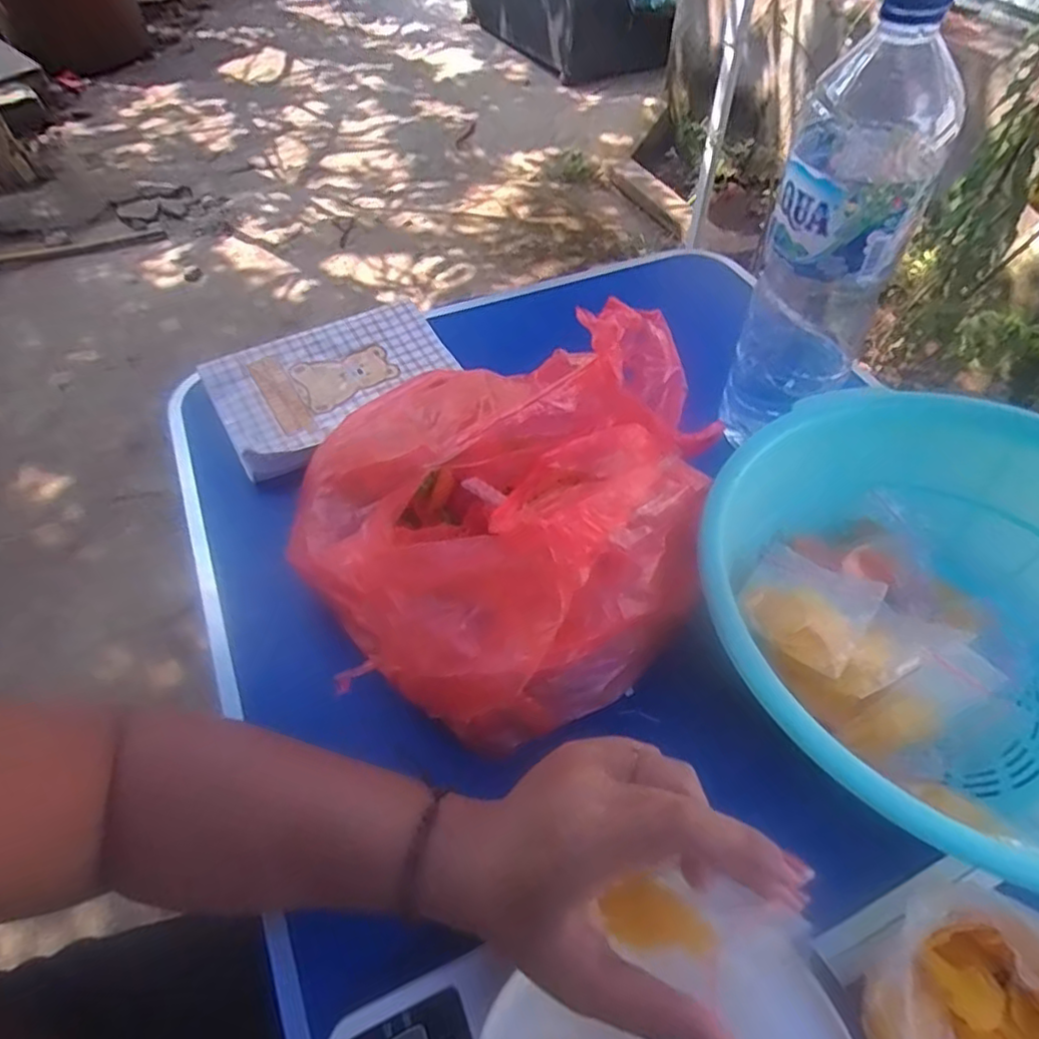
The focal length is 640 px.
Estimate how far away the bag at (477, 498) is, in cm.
40.4
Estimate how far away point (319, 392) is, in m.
0.548
